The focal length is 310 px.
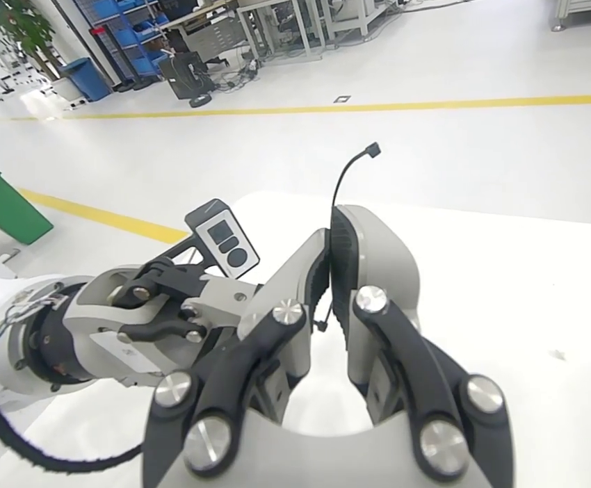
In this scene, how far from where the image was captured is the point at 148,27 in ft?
14.362

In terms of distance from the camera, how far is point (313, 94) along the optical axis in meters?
2.711

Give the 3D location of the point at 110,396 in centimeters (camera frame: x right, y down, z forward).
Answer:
(-21.6, 17.9, 41.0)

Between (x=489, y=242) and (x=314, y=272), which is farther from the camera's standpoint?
(x=489, y=242)

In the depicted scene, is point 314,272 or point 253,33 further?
point 253,33

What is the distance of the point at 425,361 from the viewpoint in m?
0.070

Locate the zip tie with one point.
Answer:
(336,195)

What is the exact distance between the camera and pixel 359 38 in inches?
131.88

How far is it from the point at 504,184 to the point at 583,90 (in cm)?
93.2

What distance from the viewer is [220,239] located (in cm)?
26.7

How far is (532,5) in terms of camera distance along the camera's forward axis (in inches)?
99.47

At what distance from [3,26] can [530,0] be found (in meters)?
6.406

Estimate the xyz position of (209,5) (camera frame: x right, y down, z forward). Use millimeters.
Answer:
(-961, -2752, 3510)

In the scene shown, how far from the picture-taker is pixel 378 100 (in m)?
2.245

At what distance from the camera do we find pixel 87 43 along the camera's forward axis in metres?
4.638

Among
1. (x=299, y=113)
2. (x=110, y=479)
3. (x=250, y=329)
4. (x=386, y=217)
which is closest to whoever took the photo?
(x=250, y=329)

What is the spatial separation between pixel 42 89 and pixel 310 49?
14.536ft

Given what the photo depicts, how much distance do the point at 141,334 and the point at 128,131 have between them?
13.019ft
